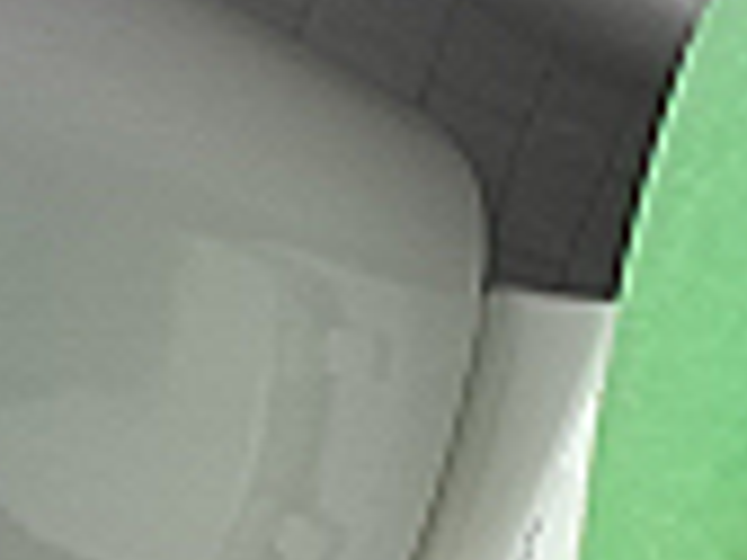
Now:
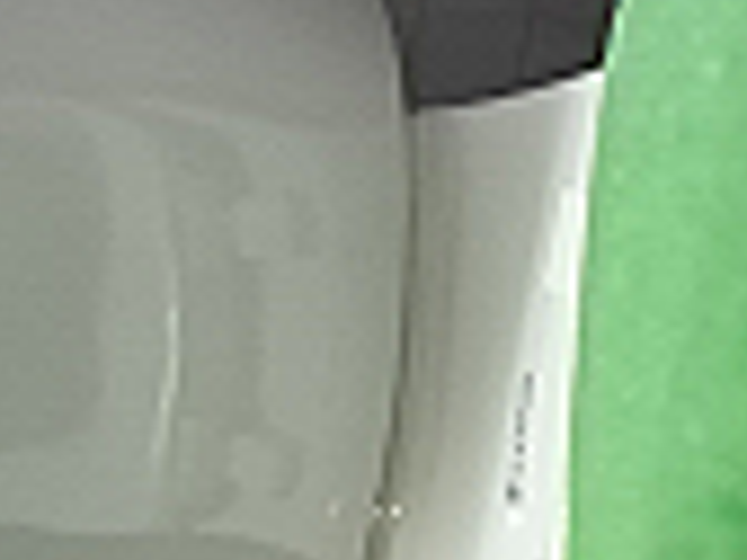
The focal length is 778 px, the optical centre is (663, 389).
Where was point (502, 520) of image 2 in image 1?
out of view
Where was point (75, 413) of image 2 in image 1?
[186, 498]
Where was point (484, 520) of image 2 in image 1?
out of view
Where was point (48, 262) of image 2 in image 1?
[195, 386]
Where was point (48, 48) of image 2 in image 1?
[231, 232]
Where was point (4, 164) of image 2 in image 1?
[182, 314]
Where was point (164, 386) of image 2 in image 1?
[254, 483]
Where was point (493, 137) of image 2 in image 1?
[545, 318]
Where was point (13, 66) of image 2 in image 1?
[204, 245]
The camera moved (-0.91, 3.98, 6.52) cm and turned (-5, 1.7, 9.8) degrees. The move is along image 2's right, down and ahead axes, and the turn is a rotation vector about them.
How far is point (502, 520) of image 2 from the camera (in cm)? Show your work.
Match in image 1: out of view, so can't triangulate
Depth: about 28.1 cm
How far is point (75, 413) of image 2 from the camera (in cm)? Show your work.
Match in image 1: (186, 498)
Lens distortion: small
With the camera's turn undone = (186, 498) rotated by (5, -1.7, -9.8) degrees = (180, 513)
Shift in x = 180 - 75 = 105 px
Pixels from centre = 180 - 663 = -483 px
Depth = (focal length * move right - pixels from centre * move ahead) / shift = (778 * (-0.91) - (-483) * 6.52) / 105 = (-707.98 - (-3149.16)) / 105 = 2441.18 / 105 = 23.2 cm
